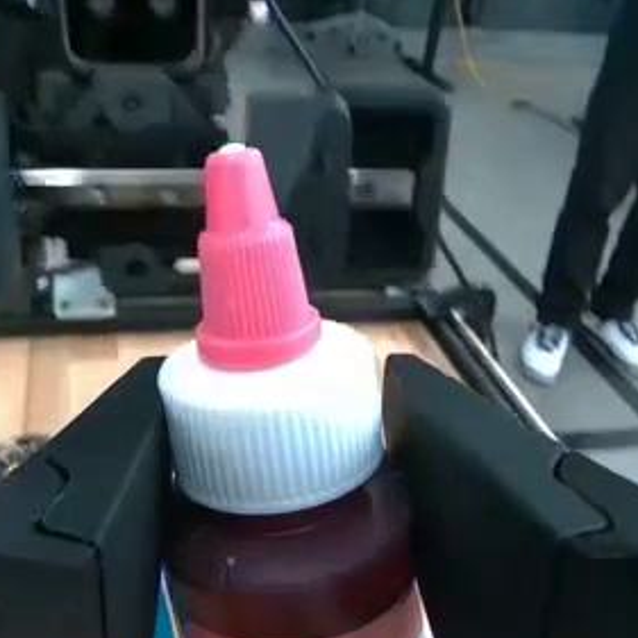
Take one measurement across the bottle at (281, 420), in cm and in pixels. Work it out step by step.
Actual span: about 2.5 cm
Edge pixels: (171, 440), (379, 404)
Apparent span = sqrt((379 - 171)^2 + (440 - 404)^2) = 211 px
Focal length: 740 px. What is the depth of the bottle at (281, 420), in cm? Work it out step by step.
Distance from the camera = focal length * actual span / apparent span = 740 * 2.5 / 211 = 8.8 cm
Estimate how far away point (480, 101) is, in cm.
432.9
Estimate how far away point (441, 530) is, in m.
0.08
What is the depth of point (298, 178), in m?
0.20
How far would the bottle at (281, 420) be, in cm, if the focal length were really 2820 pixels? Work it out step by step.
Distance from the camera = focal length * actual span / apparent span = 2820 * 2.5 / 211 = 33.4 cm
